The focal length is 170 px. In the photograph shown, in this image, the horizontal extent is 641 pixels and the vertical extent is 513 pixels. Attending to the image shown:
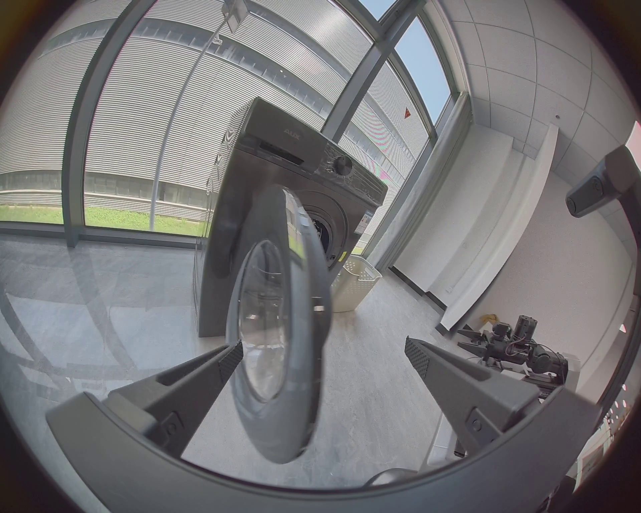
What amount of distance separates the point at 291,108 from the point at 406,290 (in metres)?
2.450

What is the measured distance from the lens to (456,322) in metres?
1.632

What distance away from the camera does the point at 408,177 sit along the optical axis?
201.7 centimetres

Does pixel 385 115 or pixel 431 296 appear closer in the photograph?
pixel 385 115

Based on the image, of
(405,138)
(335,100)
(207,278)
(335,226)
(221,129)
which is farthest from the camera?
(405,138)

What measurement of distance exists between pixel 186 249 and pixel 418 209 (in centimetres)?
253.3

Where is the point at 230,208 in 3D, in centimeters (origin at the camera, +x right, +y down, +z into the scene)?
(-21.6, -11.6, 38.5)

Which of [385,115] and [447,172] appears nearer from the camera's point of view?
[385,115]

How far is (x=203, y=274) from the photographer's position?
17.45 inches

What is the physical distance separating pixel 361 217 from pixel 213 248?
1.759 feet

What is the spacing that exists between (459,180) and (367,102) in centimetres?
193.3

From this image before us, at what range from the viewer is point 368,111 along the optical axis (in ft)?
3.686

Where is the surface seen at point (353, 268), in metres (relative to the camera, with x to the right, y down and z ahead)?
(0.265, 0.103, 1.372)

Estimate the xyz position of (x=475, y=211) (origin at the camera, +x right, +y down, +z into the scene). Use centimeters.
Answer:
(220.7, -62.3, 189.8)

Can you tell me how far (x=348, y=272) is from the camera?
3.286ft

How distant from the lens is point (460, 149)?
75.56 inches

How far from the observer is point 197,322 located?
55.7cm

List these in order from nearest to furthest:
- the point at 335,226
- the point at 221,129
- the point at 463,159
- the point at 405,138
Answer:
1. the point at 335,226
2. the point at 221,129
3. the point at 405,138
4. the point at 463,159

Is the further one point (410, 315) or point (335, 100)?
point (410, 315)

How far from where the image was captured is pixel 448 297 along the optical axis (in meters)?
2.277

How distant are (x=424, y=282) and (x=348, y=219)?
2.419 m

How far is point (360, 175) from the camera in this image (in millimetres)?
538

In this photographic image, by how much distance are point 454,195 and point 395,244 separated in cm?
121.8
